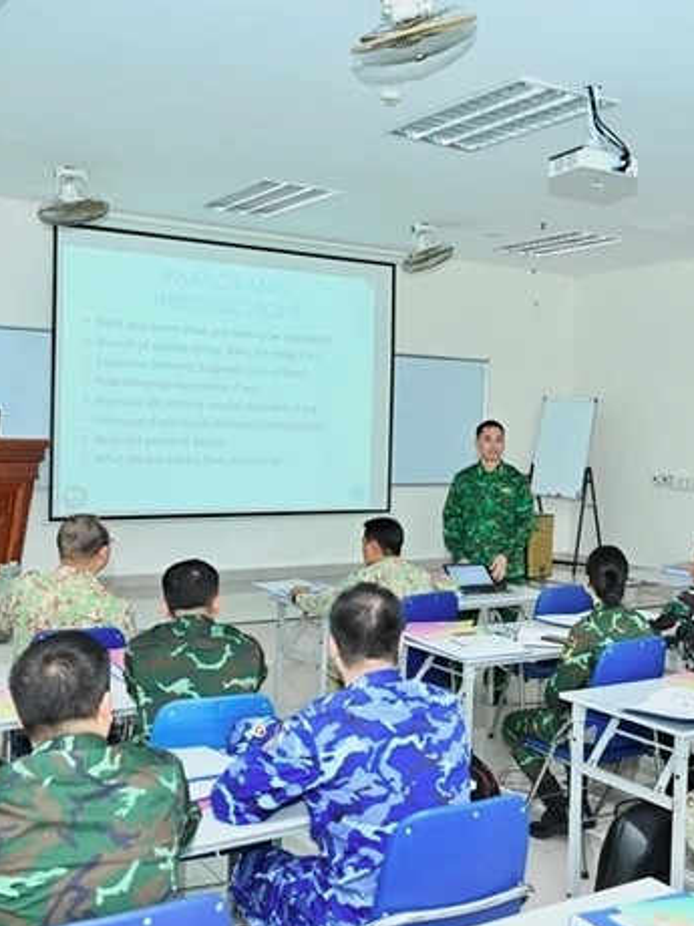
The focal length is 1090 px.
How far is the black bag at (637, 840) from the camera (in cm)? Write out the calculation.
Edges: (632, 800), (632, 881)
Actual size ≈ 24.9 cm
Size in the image = 881 - 800 = 81 px
Depth = focal length · actual size / size in the image = 1090 · 24.9 / 81 = 335.1 cm
